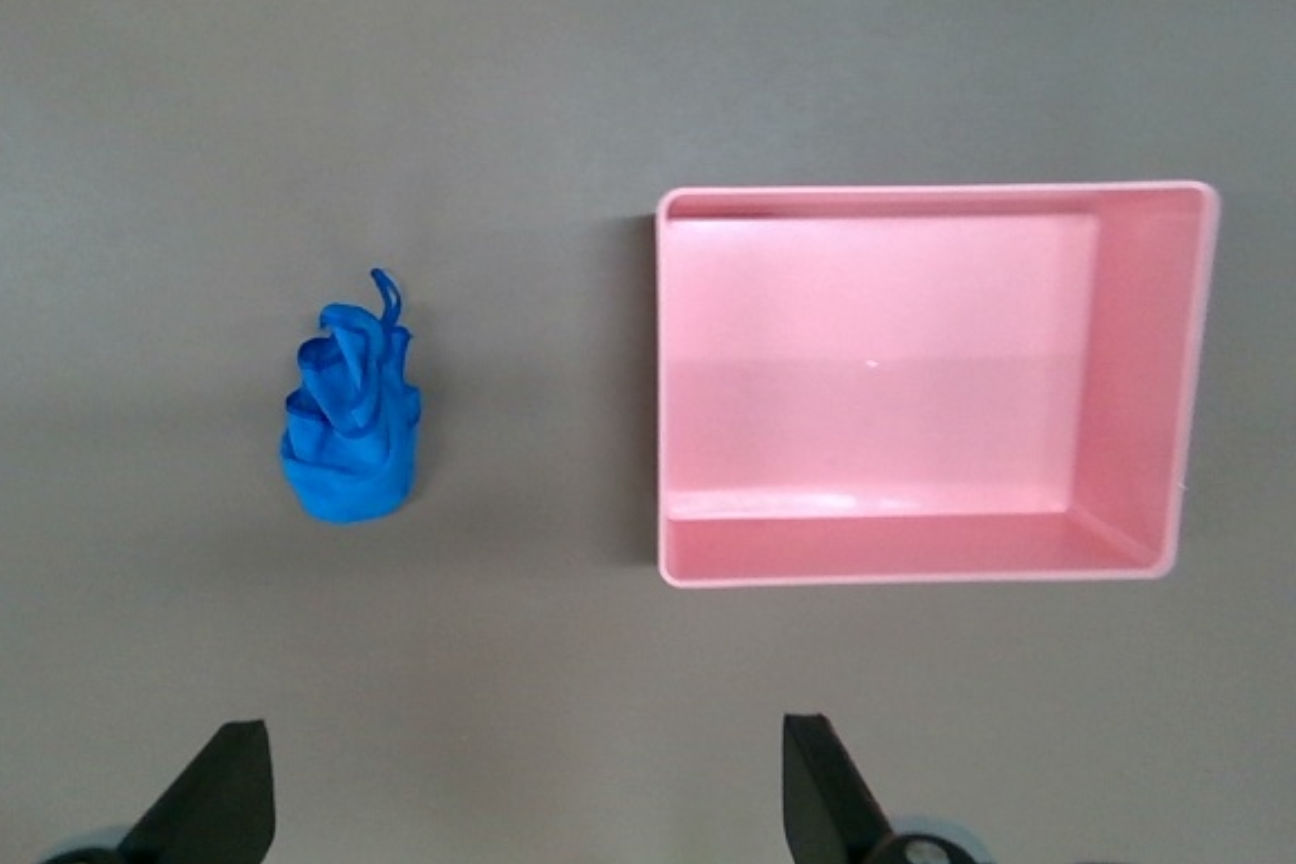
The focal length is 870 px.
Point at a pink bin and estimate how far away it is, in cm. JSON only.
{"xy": [925, 381], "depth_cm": 60.8}
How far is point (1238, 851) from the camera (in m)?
0.687
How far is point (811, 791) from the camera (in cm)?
12.8
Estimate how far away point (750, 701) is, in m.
0.661
